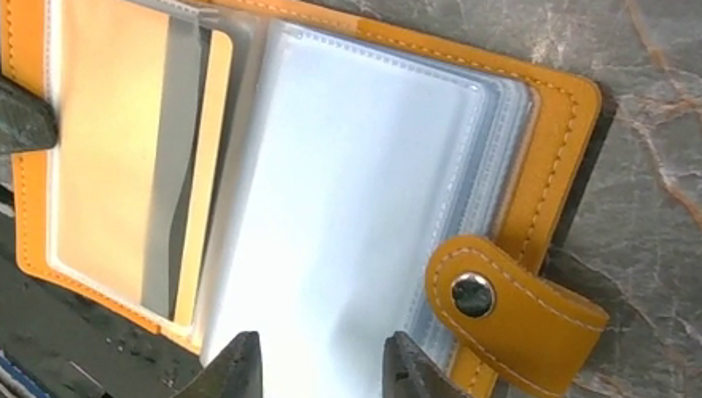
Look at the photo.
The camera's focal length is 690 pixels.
Seen from the camera, the surface at <99, 43> lies at a depth of 179 mm.
Between the surface at <492, 253> and the surface at <180, 258>, the object deeper in the scene is the surface at <180, 258>.
As far as I can tell, the surface at <311, 167> is 162 mm from the camera.
Going straight from the surface at <31, 88> to the surface at <142, 13> covers 47 mm.
The distance of the surface at <314, 368> from the surface at <311, 167> is about 50 mm.
Measured from the camera, the surface at <31, 88> is 193 mm away.
Seen from the camera, the surface at <142, 13> lies at a depth of 171 mm.
